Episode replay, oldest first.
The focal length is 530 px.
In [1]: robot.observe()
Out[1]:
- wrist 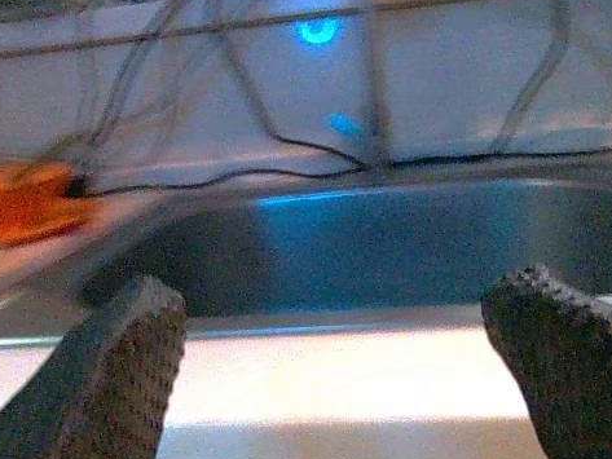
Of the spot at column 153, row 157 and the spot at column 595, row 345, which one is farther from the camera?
It's the spot at column 153, row 157.
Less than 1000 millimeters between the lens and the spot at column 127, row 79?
yep
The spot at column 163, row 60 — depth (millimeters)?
About 654 millimeters.
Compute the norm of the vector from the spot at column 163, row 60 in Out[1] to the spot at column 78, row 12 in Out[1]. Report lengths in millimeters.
Roughly 106 millimeters in a straight line.
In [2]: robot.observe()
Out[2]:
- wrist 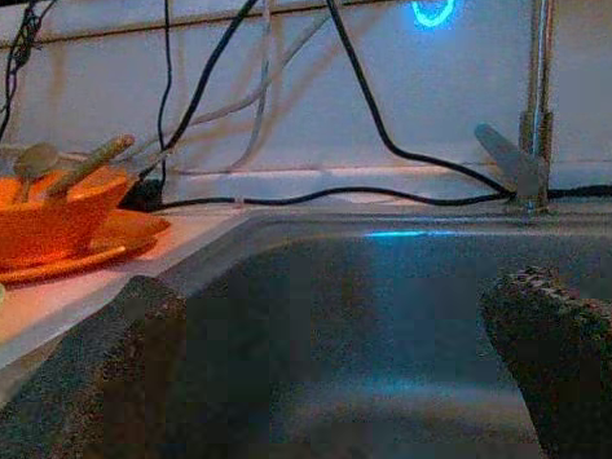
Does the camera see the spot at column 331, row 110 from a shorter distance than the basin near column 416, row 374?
nope
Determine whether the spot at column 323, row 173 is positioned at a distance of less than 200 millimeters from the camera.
nope
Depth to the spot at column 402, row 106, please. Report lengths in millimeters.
I'd say 498 millimeters.
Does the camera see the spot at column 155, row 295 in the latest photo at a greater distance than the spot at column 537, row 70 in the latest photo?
nope
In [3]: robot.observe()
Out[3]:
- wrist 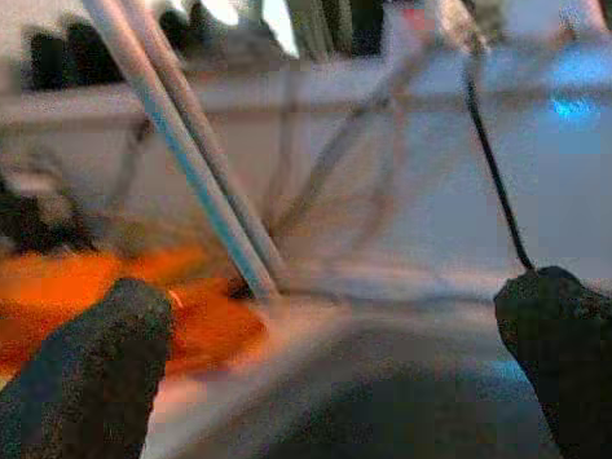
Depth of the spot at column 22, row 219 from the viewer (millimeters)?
About 611 millimeters from the camera.
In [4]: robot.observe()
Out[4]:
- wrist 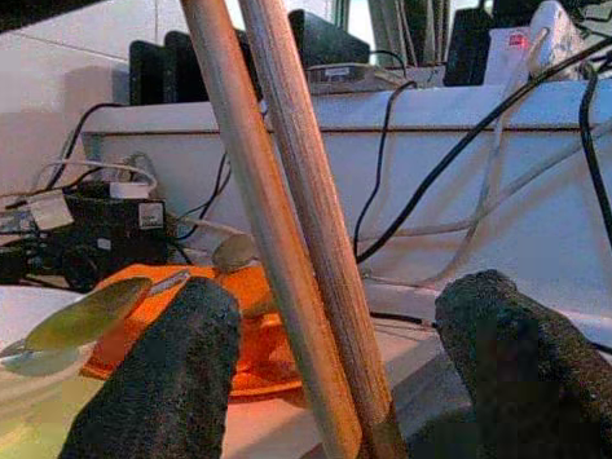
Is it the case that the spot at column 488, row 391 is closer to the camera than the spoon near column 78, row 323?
yep
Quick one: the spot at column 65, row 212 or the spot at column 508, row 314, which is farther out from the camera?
That would be the spot at column 65, row 212.
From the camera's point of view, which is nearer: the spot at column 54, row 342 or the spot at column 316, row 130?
The spot at column 316, row 130 sits closer.
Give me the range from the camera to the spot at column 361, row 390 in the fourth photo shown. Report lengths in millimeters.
It's about 92 millimeters away.
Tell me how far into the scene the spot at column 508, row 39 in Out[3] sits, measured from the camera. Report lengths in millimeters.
Approximately 398 millimeters.
